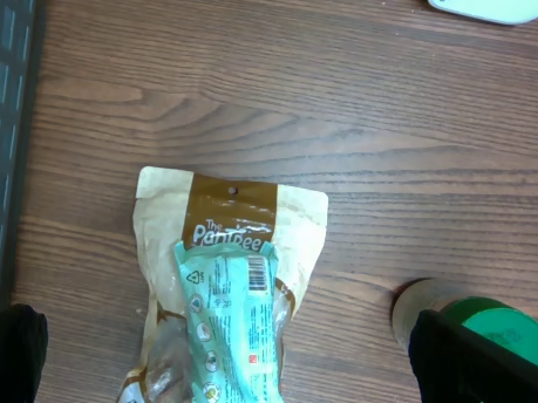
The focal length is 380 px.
- Say whether the brown snack bag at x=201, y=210 is less than 5.6 inches from the pincer tips.
- No
- depth of the teal packet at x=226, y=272
- Approx. 10.5 inches
